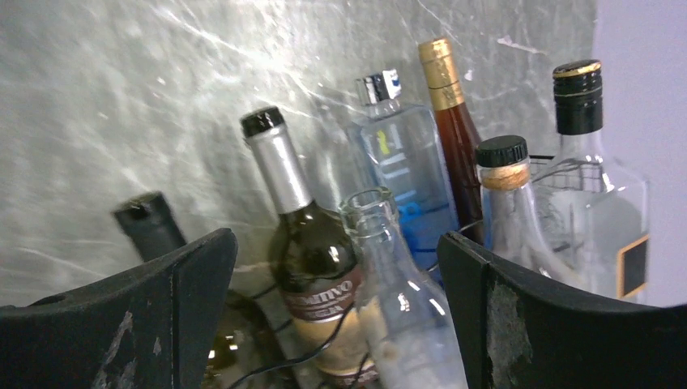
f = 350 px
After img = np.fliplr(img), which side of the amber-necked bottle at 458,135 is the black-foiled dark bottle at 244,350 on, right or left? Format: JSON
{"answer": "right"}

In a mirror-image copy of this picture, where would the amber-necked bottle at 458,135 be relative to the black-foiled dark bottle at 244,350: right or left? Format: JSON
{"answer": "left"}

